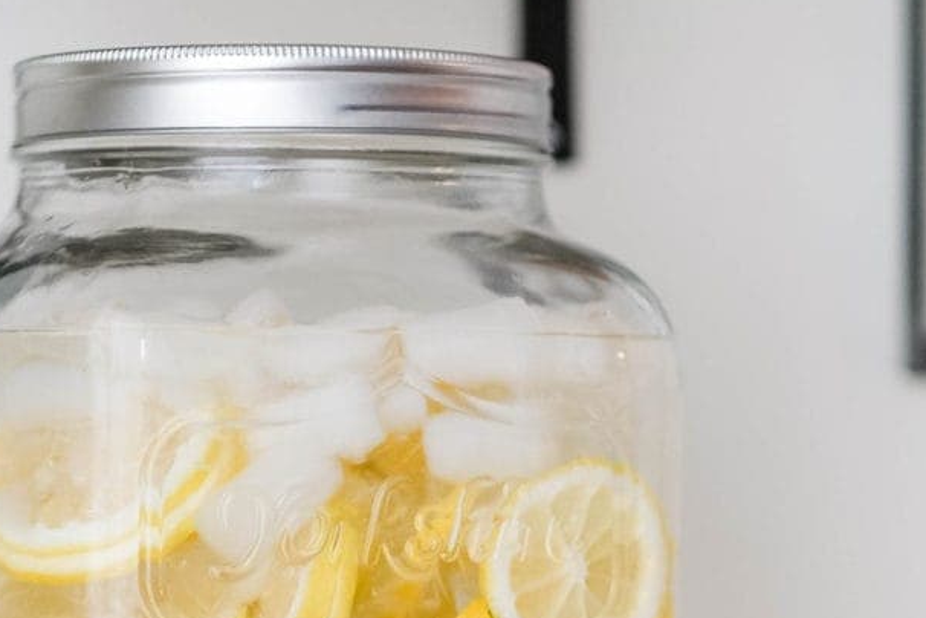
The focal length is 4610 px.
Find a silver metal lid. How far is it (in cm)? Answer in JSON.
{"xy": [283, 98], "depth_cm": 101.0}
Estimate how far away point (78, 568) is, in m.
0.997
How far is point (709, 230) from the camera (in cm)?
122.4
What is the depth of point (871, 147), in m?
1.238
